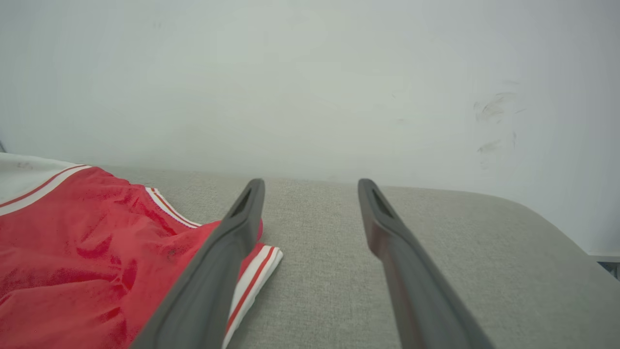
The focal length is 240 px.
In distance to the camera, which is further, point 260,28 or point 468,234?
point 260,28

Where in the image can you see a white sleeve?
(19, 175)

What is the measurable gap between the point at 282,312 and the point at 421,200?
0.892 ft

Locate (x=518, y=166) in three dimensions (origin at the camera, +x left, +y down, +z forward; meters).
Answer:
(-0.498, -0.014, 0.542)

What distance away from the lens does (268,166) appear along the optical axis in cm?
61.2

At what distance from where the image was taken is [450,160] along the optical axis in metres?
0.56

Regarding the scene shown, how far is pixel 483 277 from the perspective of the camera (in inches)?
9.11

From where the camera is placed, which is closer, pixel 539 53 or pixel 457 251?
pixel 457 251

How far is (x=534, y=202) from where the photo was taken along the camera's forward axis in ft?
1.89

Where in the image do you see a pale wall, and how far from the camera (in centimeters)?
[310,72], 50.3 centimeters

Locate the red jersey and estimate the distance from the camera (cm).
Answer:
(72, 252), 22.4 cm

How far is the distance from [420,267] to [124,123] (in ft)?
2.48

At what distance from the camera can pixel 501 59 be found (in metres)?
0.45

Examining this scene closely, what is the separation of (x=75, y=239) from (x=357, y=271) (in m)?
0.29

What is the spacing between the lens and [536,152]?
0.52 m

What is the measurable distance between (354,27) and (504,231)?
43.0 centimetres

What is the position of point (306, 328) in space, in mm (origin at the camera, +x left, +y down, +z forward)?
(1, 122, 181)

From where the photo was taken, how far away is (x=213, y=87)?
1.761 ft

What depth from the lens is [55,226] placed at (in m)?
0.24

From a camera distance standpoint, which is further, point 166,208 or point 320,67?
point 320,67
